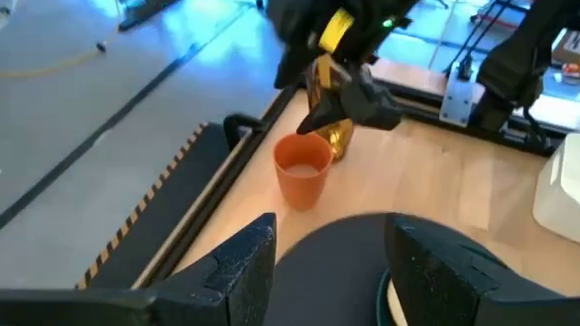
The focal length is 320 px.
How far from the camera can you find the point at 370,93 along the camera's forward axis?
253 mm

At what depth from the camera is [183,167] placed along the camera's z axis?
5.344ft

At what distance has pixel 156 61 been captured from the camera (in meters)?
2.317

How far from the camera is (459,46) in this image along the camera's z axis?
231.2cm

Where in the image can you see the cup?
(303, 170)

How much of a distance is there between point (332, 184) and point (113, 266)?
46.28 inches

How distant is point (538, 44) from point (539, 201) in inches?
9.03

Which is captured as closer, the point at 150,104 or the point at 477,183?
the point at 477,183

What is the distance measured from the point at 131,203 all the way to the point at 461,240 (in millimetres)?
1491

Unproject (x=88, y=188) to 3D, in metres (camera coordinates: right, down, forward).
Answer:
(-1.002, 0.129, 1.615)

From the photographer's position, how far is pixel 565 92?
2056 millimetres

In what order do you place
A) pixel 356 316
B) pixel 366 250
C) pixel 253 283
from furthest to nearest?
pixel 366 250
pixel 356 316
pixel 253 283

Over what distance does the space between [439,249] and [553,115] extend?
2.338ft

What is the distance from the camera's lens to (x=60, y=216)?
4.977 ft

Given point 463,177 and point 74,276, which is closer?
point 463,177

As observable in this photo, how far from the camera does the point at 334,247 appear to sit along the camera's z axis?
444 mm

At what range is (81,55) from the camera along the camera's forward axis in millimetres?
2376

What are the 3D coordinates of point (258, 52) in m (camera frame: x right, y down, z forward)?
(-0.232, -0.819, 2.386)
